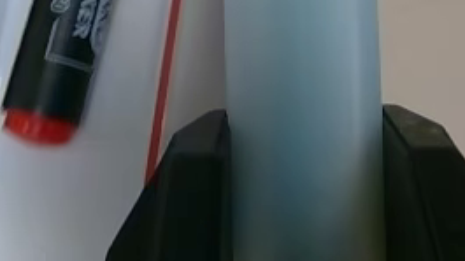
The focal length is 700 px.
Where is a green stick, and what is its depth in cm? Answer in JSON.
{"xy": [300, 105], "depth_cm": 11.1}
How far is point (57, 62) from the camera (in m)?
0.160
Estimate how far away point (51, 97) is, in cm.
15.9
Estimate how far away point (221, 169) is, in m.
0.103
